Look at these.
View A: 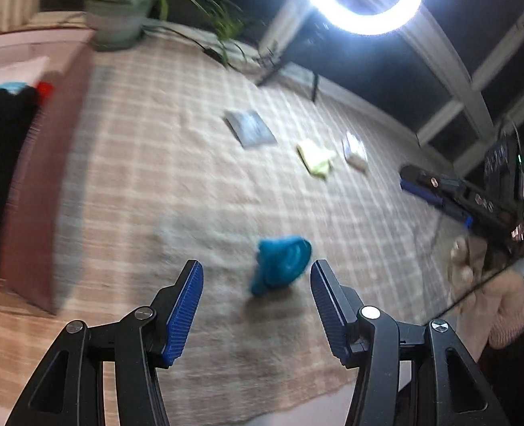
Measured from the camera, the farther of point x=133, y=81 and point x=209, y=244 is point x=133, y=81.
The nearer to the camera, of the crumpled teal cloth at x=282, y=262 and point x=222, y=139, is the crumpled teal cloth at x=282, y=262.
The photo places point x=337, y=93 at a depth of 70.2cm.
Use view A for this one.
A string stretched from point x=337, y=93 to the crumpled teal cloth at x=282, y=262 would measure 67.3cm.
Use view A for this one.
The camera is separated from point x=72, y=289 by 15.4cm.
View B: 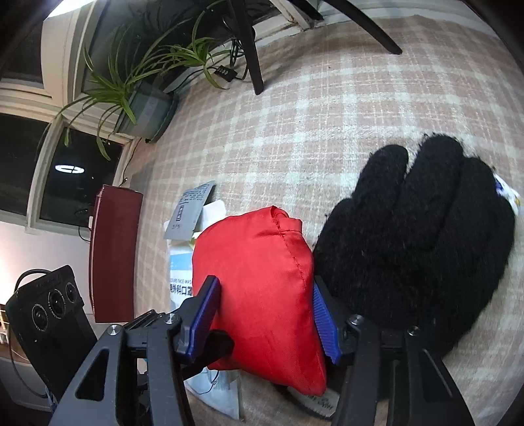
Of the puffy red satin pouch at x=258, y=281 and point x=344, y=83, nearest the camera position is the puffy red satin pouch at x=258, y=281.
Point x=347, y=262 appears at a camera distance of 10.3cm.
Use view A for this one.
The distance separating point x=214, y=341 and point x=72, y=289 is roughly 13.2cm.
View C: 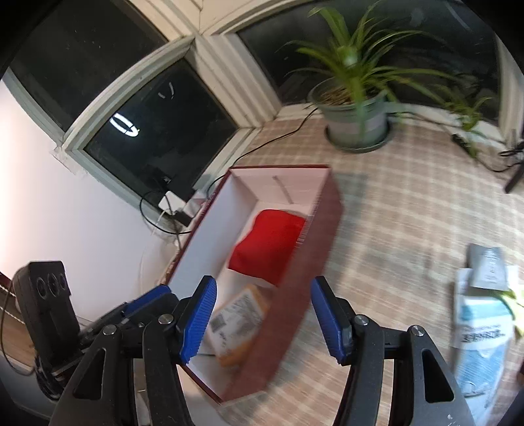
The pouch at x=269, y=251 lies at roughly 28.5cm from the camera.
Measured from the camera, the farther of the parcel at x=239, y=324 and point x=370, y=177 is point x=370, y=177.
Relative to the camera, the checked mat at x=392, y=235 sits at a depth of 24.6cm.
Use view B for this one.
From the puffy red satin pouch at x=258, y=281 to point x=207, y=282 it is 2.9cm.
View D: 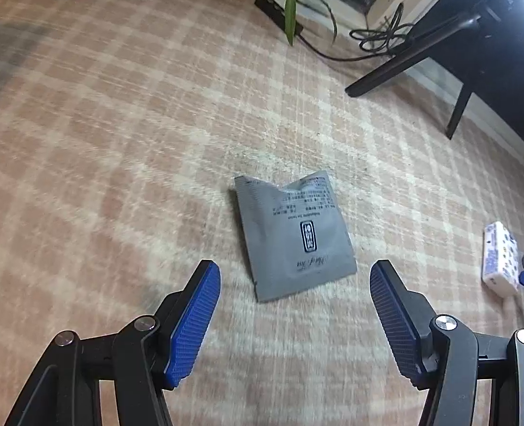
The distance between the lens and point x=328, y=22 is 31.9cm.
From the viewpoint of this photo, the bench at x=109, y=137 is 16.1cm away.
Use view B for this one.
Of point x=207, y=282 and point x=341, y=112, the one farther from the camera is point x=341, y=112.
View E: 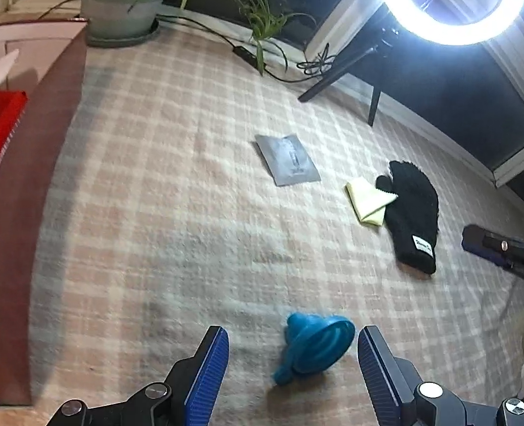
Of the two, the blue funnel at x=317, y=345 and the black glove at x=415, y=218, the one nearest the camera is the blue funnel.
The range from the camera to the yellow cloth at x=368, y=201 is 37.9cm.
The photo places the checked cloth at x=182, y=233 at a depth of 25.2cm.
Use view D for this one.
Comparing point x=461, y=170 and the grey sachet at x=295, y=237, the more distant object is point x=461, y=170.
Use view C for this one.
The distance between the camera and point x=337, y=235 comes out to 29.1cm.
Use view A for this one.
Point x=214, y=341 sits 19.5cm from the camera.
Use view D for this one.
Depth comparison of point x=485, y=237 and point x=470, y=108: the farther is point x=470, y=108.
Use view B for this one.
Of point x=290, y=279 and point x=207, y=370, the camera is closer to point x=290, y=279.
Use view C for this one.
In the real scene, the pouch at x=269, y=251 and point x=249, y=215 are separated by 13.4cm, point to point.
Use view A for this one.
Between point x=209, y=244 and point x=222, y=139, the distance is 16.1cm.
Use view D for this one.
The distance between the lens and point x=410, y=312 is 7.7cm.
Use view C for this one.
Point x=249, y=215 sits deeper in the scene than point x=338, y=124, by 8.9cm.
